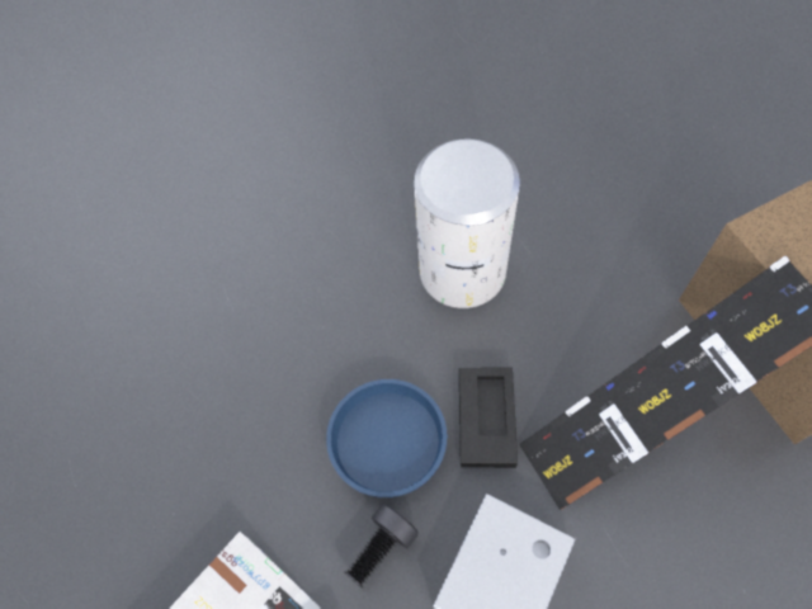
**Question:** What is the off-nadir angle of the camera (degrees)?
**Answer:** 27

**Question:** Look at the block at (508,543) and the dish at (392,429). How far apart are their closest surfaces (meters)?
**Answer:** 0.036

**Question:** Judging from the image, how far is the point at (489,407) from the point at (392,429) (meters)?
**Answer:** 0.069

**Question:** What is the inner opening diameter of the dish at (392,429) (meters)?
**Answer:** 0.076

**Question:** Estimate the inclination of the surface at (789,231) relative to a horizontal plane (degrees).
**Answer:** 0

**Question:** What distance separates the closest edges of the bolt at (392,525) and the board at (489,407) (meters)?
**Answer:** 0.052

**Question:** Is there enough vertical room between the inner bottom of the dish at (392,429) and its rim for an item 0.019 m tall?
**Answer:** Nope.

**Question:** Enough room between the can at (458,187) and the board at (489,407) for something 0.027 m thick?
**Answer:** Yep.

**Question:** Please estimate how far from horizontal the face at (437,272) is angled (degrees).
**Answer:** 90

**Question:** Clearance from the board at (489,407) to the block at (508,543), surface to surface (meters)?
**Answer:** 0.023

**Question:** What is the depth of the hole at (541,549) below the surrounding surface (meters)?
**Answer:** 0.010

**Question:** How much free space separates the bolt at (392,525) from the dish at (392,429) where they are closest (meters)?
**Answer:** 0.005

